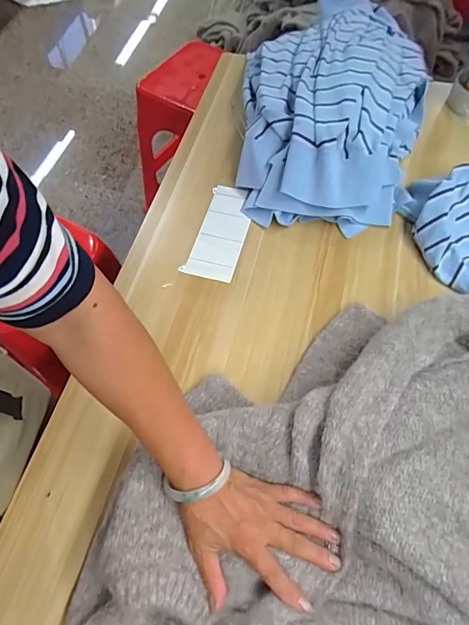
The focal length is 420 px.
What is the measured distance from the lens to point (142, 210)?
1.637 metres

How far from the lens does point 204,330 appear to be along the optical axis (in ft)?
2.022

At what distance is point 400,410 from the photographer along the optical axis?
450 mm

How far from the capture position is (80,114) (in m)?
1.939

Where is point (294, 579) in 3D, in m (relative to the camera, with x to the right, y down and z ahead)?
(0.059, 0.261, 0.407)

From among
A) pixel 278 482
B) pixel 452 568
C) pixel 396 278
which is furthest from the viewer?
pixel 396 278

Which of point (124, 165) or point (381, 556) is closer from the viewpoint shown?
point (381, 556)

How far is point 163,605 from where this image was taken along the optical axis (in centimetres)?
38.2

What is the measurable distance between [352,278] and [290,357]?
0.161 m

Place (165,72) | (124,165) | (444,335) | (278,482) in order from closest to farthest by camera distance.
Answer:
(278,482), (444,335), (165,72), (124,165)

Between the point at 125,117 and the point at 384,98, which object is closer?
the point at 384,98

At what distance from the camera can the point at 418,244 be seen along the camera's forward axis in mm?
656

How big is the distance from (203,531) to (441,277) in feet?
1.590

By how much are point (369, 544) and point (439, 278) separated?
0.397 metres

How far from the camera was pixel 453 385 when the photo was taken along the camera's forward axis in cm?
47.2

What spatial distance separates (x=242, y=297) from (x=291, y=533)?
34.0cm

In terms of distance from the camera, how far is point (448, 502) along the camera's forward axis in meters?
0.406

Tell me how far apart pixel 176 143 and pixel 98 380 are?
117.4 cm

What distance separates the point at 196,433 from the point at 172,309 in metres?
0.248

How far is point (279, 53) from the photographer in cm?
79.0

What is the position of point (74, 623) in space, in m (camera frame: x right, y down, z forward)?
(-0.161, 0.313, 0.422)

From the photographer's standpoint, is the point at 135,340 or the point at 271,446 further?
the point at 271,446

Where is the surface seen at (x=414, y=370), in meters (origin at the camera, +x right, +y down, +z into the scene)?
(0.206, 0.067, 0.484)
